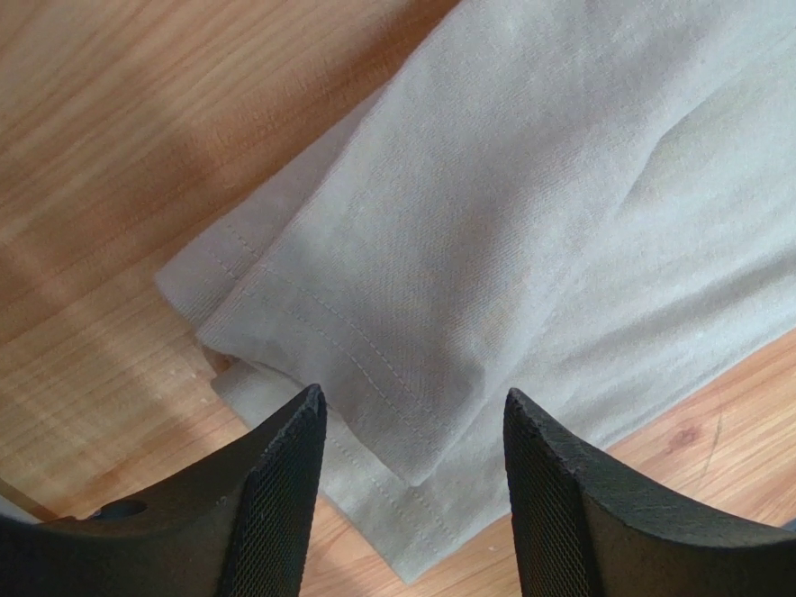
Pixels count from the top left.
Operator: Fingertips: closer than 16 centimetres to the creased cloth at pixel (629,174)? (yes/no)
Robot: yes
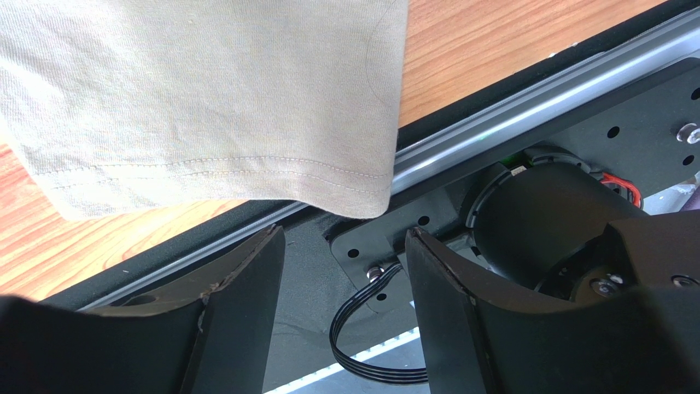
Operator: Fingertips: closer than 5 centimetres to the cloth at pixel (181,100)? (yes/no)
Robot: no
